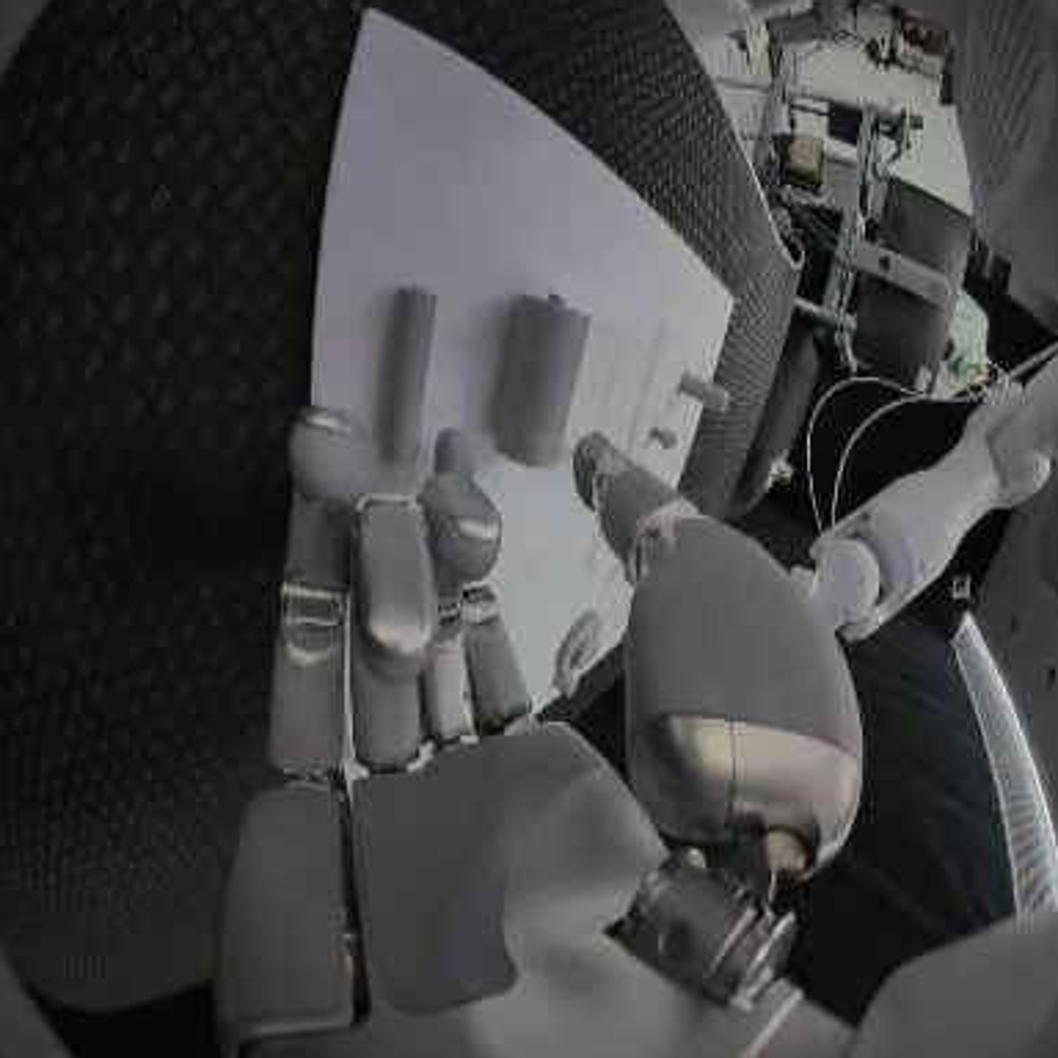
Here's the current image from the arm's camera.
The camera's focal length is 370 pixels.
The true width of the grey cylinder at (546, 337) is 0.036 m.
